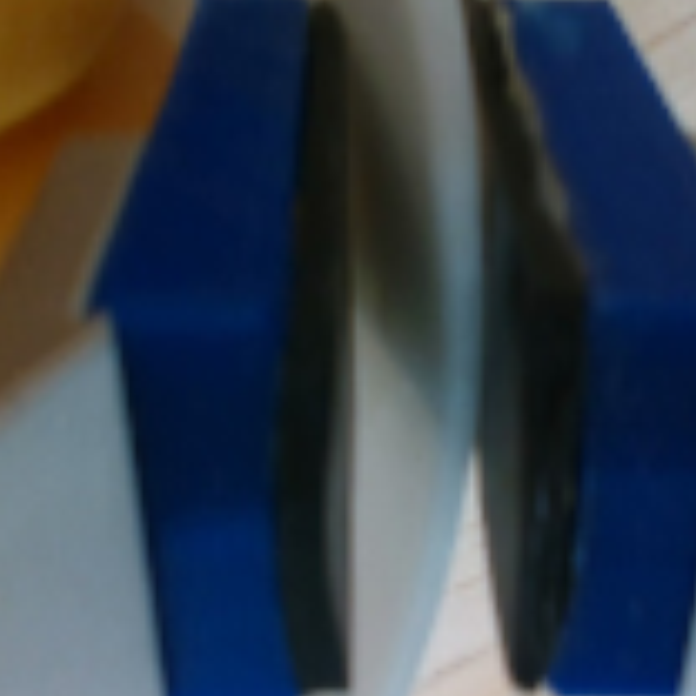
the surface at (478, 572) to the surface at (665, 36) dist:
7.0 cm
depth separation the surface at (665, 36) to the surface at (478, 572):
3.5 cm
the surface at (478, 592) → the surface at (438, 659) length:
1.3 cm
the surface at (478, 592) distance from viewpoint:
14.1 cm
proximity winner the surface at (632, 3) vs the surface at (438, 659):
the surface at (632, 3)
